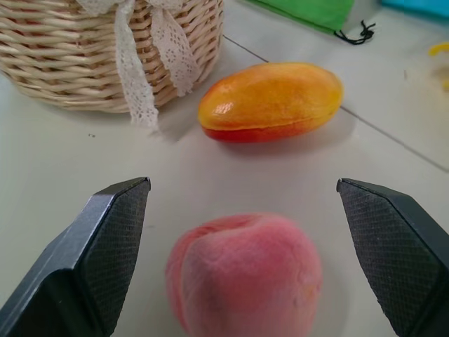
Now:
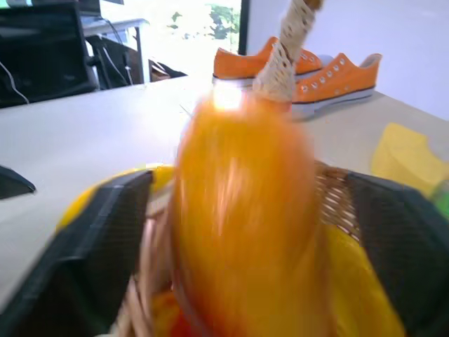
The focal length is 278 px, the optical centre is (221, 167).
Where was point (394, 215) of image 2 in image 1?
on the gripper
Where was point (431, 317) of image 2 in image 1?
on the gripper
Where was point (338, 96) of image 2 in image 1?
out of view
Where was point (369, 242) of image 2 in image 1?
on the gripper
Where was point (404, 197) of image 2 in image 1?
on the gripper
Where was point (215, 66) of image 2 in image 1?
out of view
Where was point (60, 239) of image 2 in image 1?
on the gripper
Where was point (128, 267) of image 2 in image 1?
on the gripper
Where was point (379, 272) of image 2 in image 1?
on the gripper
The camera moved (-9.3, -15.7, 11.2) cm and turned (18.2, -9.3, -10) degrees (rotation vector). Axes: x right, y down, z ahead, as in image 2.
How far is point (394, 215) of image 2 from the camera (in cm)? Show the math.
Match in image 1: it moves with the camera, so can't triangulate
Depth by eye: about 7.3 cm
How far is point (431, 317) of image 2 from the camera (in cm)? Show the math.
Match in image 1: it moves with the camera, so can't triangulate
Depth by eye: about 6.2 cm
